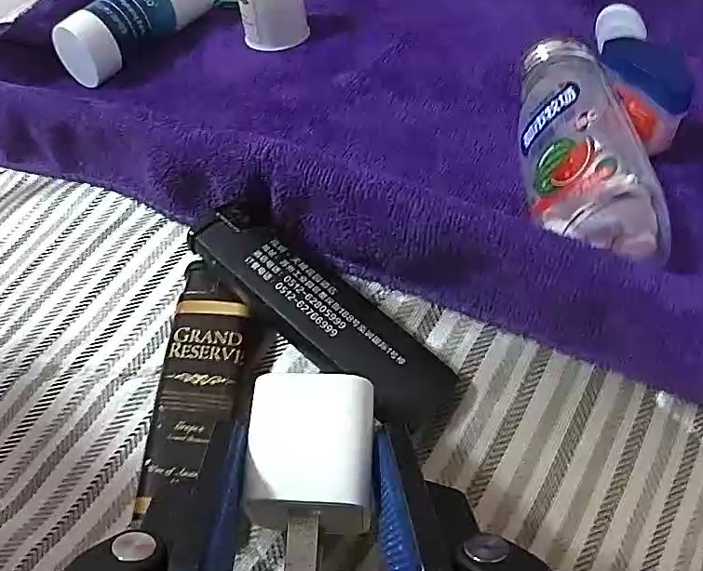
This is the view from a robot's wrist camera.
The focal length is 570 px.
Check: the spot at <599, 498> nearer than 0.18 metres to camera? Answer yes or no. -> Yes.
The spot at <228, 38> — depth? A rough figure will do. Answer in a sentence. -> Measured from the camera, the spot at <228, 38> is 0.25 metres away.
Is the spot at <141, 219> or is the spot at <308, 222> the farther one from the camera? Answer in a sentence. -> From the camera's viewpoint, the farther of the spot at <141, 219> and the spot at <308, 222> is the spot at <141, 219>.
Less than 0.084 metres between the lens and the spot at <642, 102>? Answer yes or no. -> No.
